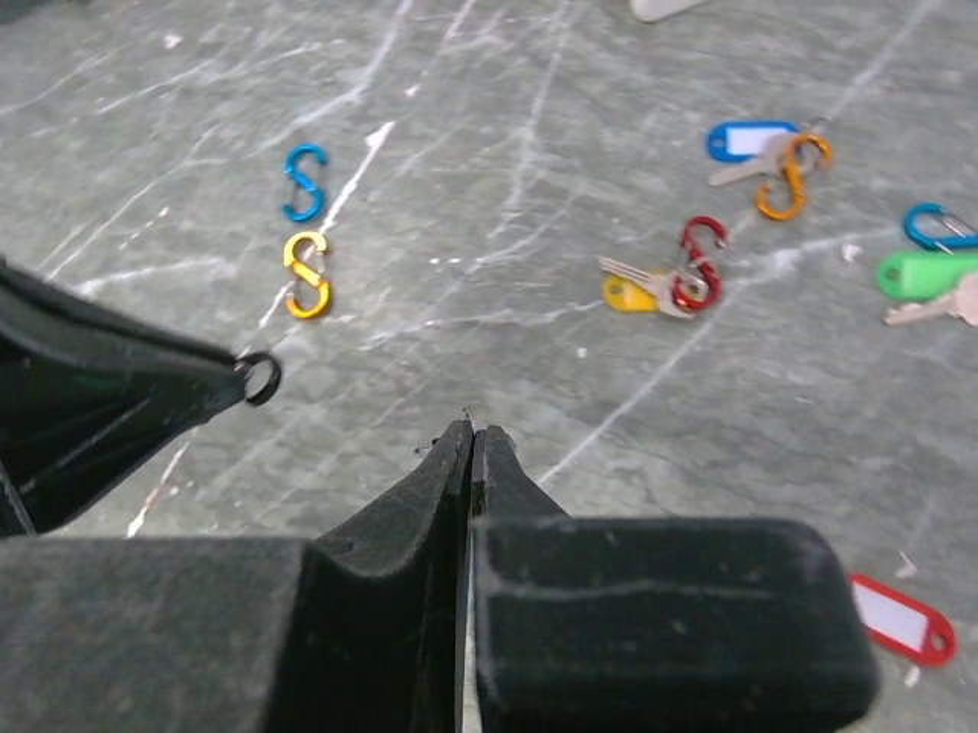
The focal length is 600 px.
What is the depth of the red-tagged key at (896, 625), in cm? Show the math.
True size ≈ 2.2 cm
Edges: (886, 646), (910, 597)
Apparent size = √((910 - 886)² + (646 - 597)²) = 55 px
Depth = focal length · true size / apparent size = 600 · 2.2 / 55 = 24.0 cm
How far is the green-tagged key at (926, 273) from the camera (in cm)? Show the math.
True size ≈ 2.1 cm
Edges: (926, 252), (926, 298)
Apparent size = 298 - 252 = 46 px
Depth = focal length · true size / apparent size = 600 · 2.1 / 46 = 27.4 cm
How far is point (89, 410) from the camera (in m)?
0.176
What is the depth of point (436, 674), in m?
0.066
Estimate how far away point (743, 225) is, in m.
0.305
